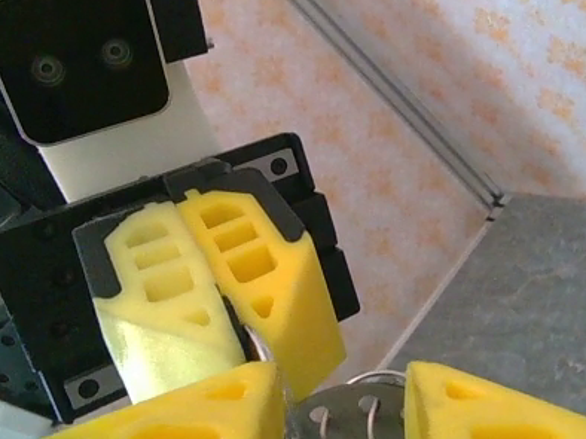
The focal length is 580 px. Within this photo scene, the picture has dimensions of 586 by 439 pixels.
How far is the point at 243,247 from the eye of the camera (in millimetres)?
138

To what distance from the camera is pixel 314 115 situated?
88.1 centimetres

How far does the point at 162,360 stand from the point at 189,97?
88mm

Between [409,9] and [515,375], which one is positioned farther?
[409,9]

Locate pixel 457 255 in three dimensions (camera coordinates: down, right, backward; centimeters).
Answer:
(5.8, 26.8, -93.7)

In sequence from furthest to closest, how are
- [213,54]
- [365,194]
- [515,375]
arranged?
[365,194] → [213,54] → [515,375]

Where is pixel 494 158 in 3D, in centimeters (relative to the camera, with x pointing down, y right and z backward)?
(-9.4, 31.1, -87.1)

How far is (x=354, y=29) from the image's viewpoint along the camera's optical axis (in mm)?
844

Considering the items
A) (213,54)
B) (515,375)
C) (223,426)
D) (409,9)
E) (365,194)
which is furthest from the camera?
(365,194)

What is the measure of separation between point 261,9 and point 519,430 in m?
0.843

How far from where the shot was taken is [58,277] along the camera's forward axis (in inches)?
6.76

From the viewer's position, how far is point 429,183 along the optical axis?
94.6cm

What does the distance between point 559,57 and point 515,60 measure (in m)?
0.066

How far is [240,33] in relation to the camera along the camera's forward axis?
83.7 cm

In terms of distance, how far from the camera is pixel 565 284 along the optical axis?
0.677 metres

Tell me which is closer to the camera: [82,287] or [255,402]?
[255,402]

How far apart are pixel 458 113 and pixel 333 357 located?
765 millimetres

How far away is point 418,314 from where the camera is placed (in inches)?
34.82

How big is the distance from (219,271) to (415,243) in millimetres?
848

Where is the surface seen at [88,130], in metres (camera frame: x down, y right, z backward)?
(-0.025, -0.057, -0.166)

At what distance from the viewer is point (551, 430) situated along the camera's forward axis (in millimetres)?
69

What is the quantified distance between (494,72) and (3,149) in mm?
589

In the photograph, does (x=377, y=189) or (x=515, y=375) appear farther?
(x=377, y=189)
